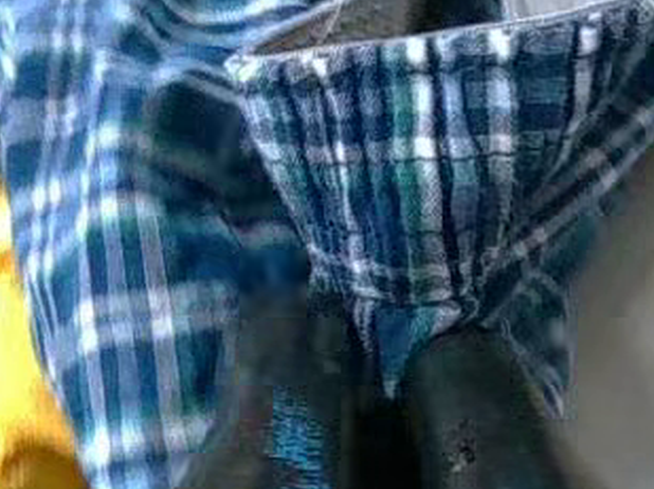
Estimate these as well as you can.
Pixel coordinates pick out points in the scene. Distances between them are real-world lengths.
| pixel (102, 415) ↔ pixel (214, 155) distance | 0.042 m |
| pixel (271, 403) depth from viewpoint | 0.070 m |
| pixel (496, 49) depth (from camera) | 0.078 m |
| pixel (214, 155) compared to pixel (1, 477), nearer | pixel (214, 155) |
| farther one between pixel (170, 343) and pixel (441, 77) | pixel (170, 343) |
